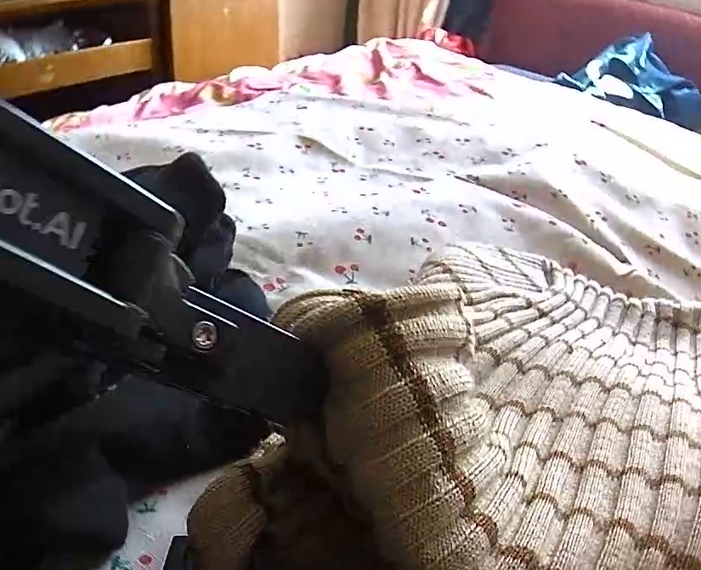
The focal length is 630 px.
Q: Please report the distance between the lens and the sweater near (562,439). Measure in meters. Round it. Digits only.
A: 0.20
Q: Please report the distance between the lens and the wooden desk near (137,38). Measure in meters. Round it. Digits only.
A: 1.33
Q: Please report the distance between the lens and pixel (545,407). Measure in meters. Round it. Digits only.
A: 0.22
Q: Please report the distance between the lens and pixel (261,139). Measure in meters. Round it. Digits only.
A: 0.55
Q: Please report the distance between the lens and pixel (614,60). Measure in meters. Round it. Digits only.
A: 1.85
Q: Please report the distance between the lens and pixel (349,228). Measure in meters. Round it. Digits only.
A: 0.39
